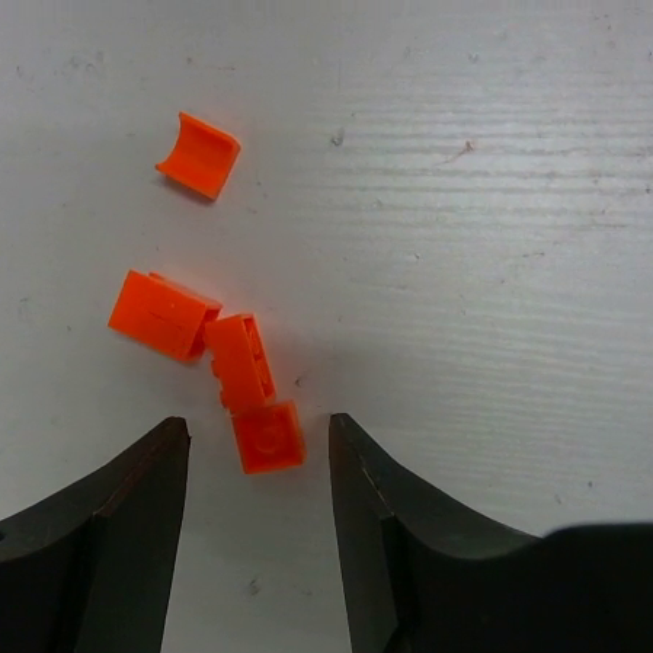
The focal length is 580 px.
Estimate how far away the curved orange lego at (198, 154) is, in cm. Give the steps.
Actual size ≈ 1.6 cm
Endpoints: (183, 185), (213, 126)
Apparent size = sqrt((213 - 183)^2 + (185 - 126)^2) = 66 px
Distance from the camera = focal length * actual size / apparent size = 580 * 1.6 / 66 = 14.1 cm
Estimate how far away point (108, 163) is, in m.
0.157
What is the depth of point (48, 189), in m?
0.160
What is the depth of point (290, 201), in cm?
15.1
